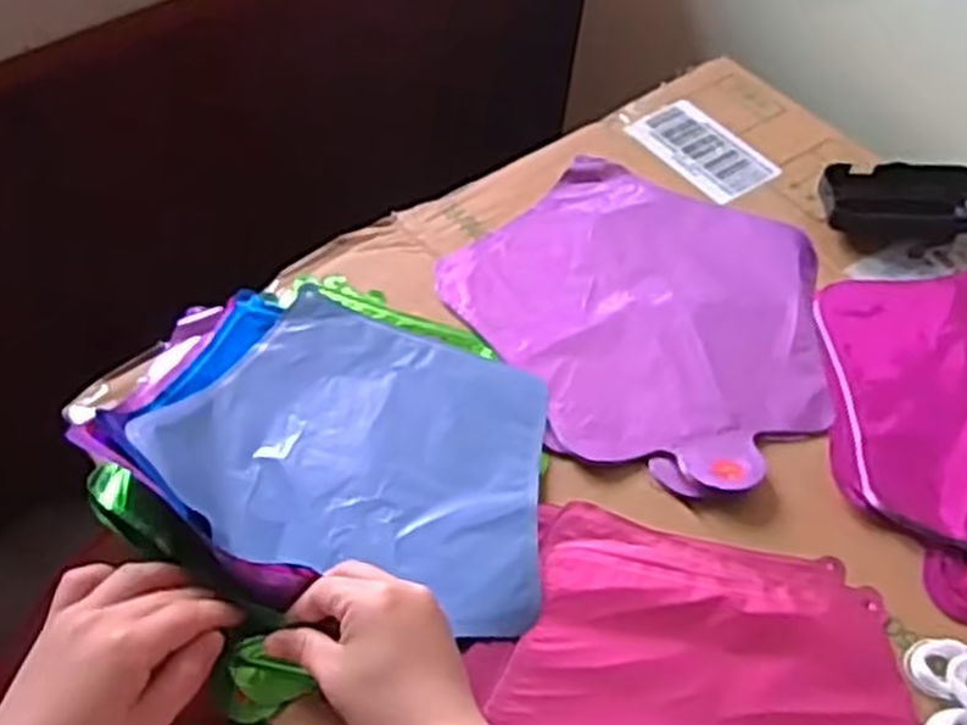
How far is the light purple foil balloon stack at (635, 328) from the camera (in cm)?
59.7
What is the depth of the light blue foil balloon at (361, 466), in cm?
53.5
